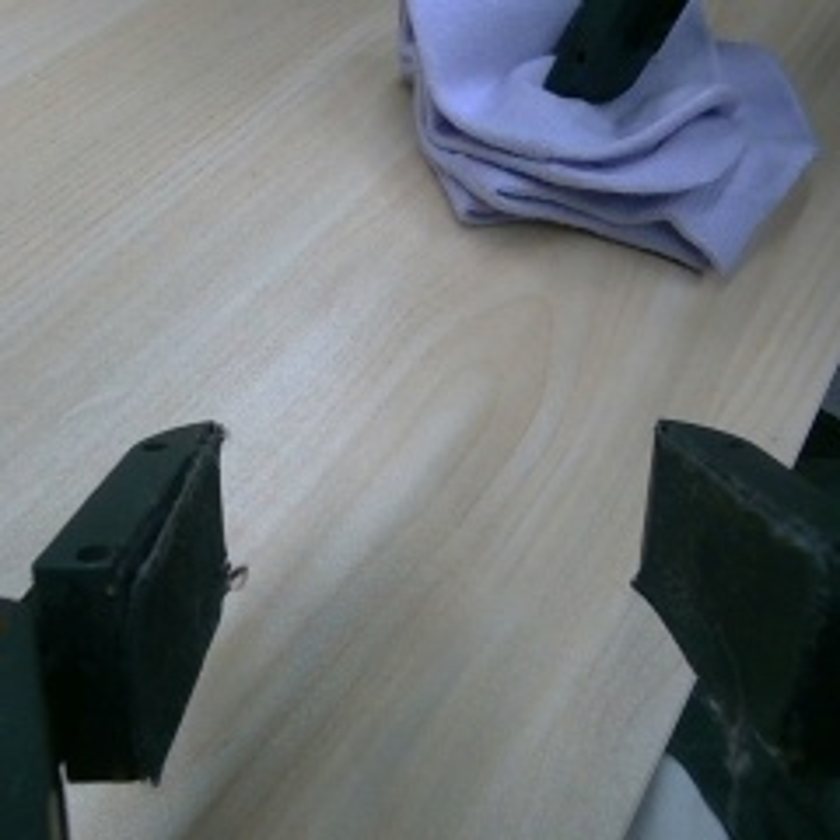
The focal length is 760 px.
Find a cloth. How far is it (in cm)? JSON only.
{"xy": [600, 134], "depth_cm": 16.5}
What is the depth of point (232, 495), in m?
0.14
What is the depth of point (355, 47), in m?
0.20
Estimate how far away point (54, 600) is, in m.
0.07
